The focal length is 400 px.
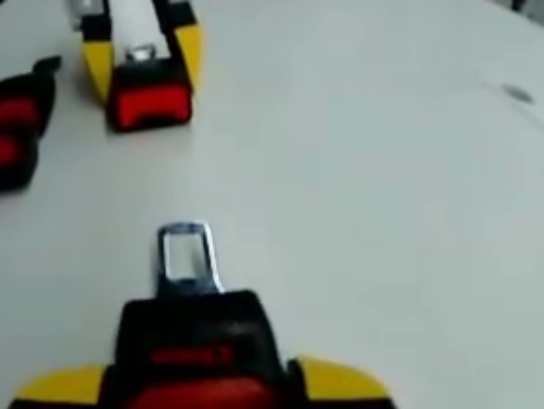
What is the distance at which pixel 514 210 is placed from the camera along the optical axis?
8.37 inches

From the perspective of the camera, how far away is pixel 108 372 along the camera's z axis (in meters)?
0.094

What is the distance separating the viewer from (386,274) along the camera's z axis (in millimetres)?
170

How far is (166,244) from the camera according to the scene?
16.0 centimetres

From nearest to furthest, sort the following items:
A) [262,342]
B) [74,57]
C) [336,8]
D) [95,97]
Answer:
[262,342]
[95,97]
[74,57]
[336,8]

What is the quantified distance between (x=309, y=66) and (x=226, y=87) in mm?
88

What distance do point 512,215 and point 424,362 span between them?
0.122 metres

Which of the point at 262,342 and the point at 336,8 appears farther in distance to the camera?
the point at 336,8

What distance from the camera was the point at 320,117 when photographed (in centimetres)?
26.9

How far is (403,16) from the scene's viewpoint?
546 millimetres

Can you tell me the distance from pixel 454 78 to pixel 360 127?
178 millimetres

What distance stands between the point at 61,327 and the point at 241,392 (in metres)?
0.081

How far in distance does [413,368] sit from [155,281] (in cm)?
10.9

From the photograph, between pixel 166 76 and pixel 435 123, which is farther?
pixel 435 123

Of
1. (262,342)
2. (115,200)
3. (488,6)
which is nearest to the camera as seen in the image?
(262,342)

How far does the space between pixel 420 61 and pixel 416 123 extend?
15.3 cm

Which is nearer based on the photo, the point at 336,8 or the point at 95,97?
the point at 95,97

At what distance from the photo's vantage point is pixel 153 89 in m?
0.221

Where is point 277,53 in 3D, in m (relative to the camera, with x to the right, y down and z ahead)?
(0.009, -0.141, 0.358)

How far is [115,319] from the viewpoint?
0.140 m

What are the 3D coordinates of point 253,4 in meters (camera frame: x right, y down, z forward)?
(-0.016, -0.281, 0.514)

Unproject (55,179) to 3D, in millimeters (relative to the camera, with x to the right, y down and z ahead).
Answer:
(-119, -13, 198)

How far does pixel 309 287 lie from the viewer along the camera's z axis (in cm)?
16.1
